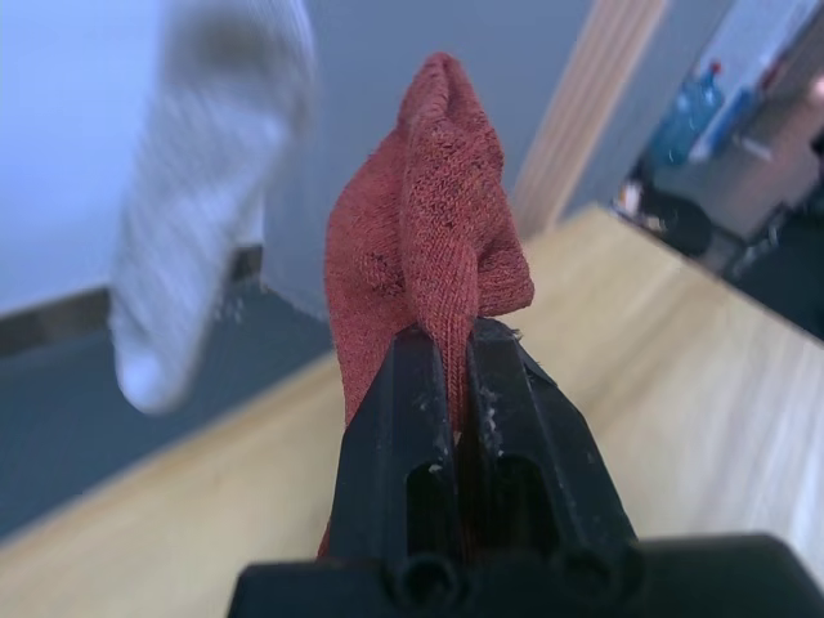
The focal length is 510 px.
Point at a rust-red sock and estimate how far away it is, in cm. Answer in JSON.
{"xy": [431, 246], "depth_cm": 9.3}
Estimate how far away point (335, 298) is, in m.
0.127
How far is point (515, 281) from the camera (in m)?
0.118
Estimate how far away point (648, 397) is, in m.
0.333
